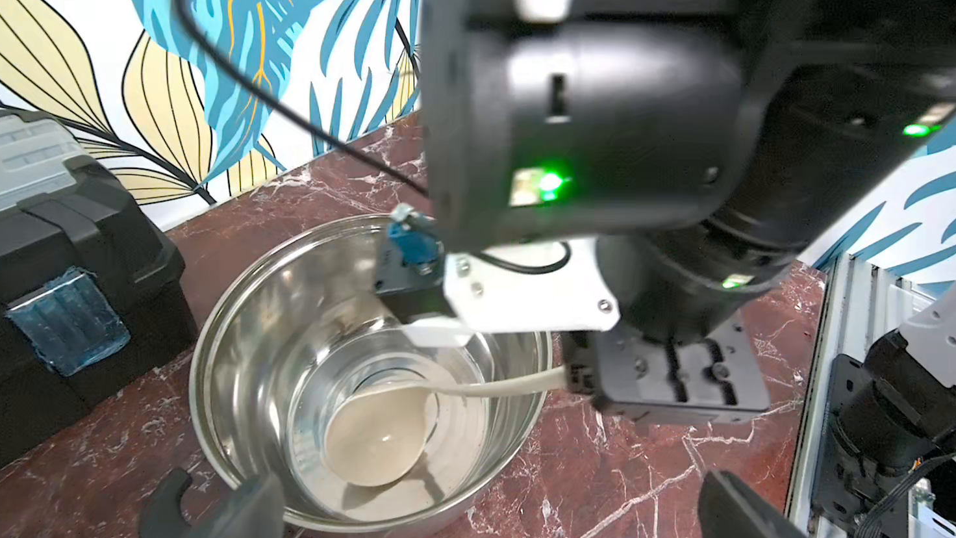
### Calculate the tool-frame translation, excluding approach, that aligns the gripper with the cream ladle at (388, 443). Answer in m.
left 0.085 m, then down 0.219 m

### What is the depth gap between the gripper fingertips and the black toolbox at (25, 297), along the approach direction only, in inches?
7.4 in

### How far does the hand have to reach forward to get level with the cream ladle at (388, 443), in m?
0.193 m

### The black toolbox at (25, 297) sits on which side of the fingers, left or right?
left

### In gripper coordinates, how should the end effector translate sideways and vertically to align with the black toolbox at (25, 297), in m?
left 0.318 m, then down 0.078 m

